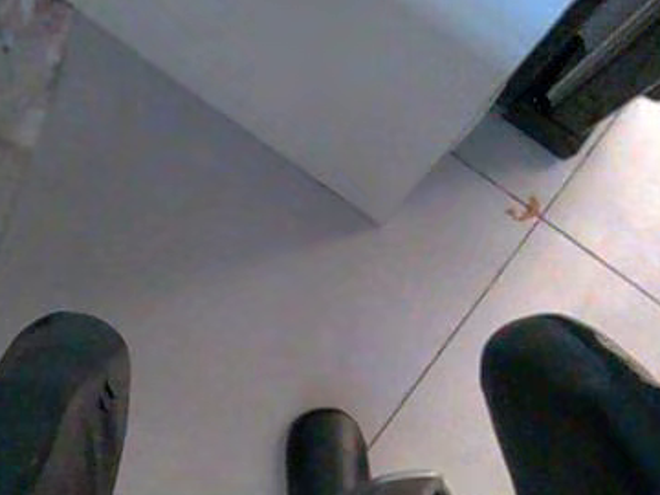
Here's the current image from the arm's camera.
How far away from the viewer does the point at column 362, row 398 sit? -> The point at column 362, row 398 sits about 626 mm away.
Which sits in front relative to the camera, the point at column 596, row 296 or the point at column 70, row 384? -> The point at column 70, row 384 is in front.
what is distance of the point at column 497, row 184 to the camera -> That's 651 mm.
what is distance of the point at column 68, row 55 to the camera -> Estimated at 653 mm.
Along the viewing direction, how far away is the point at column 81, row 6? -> 628 mm or so.
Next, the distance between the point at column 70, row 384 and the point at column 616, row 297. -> That's roughly 629 mm.
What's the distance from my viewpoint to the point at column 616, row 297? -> Depth: 645 mm.
